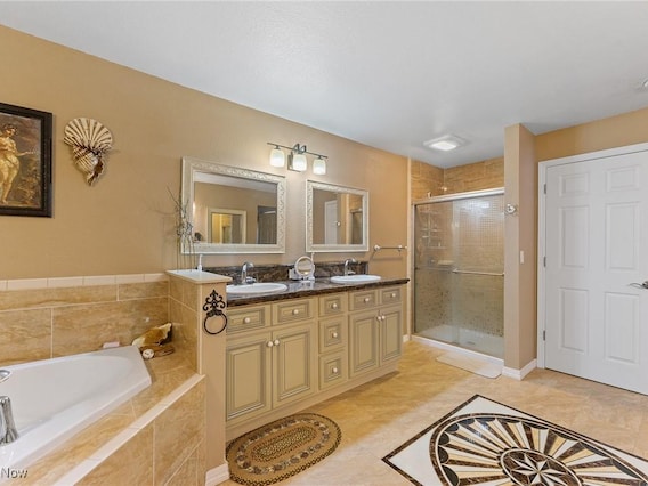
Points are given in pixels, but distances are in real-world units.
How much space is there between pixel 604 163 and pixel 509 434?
2.37 metres

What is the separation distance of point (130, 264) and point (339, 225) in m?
1.85

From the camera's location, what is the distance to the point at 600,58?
5.87 feet

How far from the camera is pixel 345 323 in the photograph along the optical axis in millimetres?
2375

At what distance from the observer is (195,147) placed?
7.30ft

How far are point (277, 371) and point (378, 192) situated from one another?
228 cm

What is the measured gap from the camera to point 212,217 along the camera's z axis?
7.57ft

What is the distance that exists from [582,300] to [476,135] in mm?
1829

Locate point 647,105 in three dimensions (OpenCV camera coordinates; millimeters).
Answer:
(2564, -1089, 2370)

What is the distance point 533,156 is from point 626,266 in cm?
124

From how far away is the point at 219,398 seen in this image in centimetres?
161

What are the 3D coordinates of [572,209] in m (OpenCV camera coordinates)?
(2.29, -0.31, 2.77)

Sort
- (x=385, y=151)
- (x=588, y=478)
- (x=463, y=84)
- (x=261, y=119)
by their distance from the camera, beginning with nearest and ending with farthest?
(x=588, y=478)
(x=463, y=84)
(x=261, y=119)
(x=385, y=151)

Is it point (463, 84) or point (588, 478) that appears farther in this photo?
point (463, 84)

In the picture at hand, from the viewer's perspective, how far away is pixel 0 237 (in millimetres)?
1605

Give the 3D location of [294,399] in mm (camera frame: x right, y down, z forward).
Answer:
(-196, 1065, 2068)

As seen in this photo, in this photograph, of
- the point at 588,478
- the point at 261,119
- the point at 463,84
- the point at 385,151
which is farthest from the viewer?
the point at 385,151

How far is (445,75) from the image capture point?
2.00m

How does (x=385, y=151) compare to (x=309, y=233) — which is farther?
(x=385, y=151)

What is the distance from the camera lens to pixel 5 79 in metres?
1.63

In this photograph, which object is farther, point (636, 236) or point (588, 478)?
point (636, 236)

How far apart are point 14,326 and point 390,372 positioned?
2665 millimetres

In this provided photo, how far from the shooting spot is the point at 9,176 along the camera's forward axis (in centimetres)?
162
